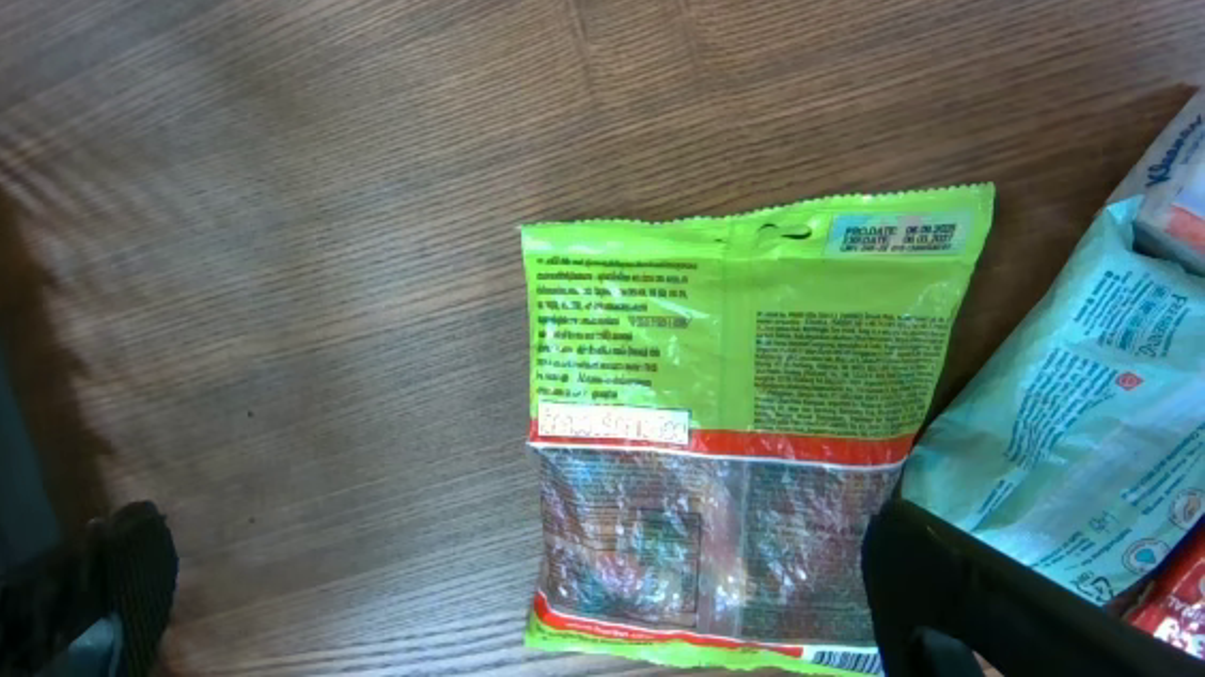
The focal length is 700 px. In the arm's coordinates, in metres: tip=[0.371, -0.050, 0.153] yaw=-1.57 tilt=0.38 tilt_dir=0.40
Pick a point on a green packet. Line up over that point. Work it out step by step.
Green packet: pixel (742, 334)
Going straight down, the gripper lands at: (583, 357)
Gap right in the picture ≈ 0.050 m
Gap up in the picture ≈ 0.010 m
Picture right, in the arm's axes = (cos(yaw), sin(yaw)) = (cos(-1.57), sin(-1.57)) = (0.001, -1.000)
Picture up, in the arm's axes = (-sin(yaw), cos(yaw)) = (1.000, 0.001)
Move = gap right * picture right + gap up * picture up = 0.050 * (0.001, -1.000) + 0.010 * (1.000, 0.001) = (0.010, -0.050) m
New position = tip + move = (0.371, -0.050) + (0.010, -0.050) = (0.381, -0.100) m
Length of the move = sqrt(0.010^2 + (-0.050)^2) = 0.051 m
Lined up to begin with (within 0.02 m)? 0.051 >= 0.02, so no
